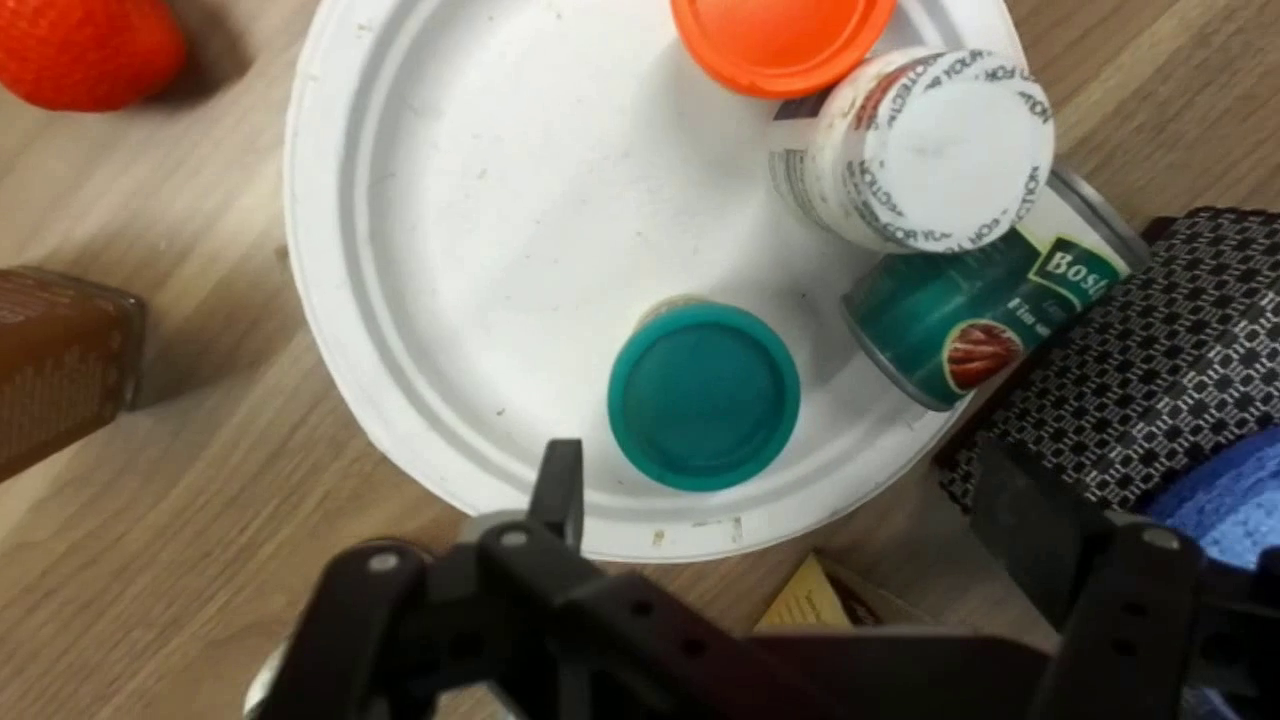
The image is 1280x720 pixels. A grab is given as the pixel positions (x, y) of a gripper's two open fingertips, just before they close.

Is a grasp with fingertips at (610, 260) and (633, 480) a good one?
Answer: Yes

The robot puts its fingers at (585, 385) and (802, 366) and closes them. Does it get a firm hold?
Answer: Yes

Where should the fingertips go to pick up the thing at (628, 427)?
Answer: [[577, 407], [810, 329]]

